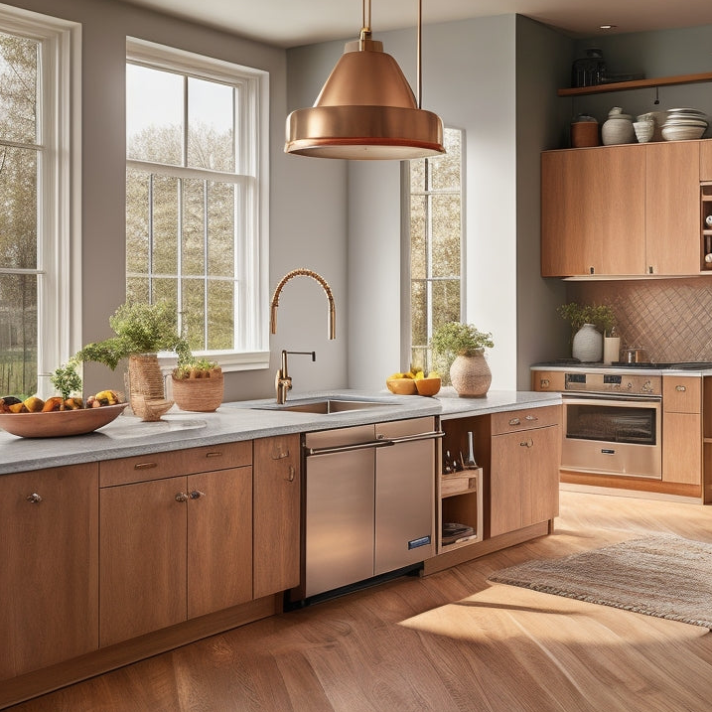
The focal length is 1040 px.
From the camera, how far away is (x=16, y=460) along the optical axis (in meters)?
3.09

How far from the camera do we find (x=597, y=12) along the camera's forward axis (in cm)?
661

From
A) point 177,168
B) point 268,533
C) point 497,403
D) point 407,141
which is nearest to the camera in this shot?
point 407,141

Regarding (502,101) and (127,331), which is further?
(502,101)

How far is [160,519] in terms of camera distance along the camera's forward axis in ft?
11.7

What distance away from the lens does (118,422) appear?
4024mm

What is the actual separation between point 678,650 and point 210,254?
12.7ft

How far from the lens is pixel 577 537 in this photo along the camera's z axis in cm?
560

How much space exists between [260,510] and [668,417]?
3579 mm

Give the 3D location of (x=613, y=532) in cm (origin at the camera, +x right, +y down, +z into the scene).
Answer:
(143, 98, 575)

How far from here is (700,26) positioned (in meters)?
6.98

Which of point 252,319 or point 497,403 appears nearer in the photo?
point 497,403

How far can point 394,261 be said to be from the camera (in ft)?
23.0

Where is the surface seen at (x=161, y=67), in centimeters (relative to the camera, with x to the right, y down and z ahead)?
(-116, -172, 617)

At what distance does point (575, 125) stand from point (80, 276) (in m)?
3.57

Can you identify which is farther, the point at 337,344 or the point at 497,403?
the point at 337,344

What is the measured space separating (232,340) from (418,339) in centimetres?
129

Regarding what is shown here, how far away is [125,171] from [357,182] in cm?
192

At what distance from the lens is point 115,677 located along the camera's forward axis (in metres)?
3.46

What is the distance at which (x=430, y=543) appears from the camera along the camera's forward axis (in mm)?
4755

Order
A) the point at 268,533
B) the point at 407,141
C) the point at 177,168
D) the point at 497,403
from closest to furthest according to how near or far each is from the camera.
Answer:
1. the point at 407,141
2. the point at 268,533
3. the point at 497,403
4. the point at 177,168

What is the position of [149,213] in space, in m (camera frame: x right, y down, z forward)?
(-1.21, -0.84, 6.10)

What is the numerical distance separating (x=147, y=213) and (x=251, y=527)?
2769mm
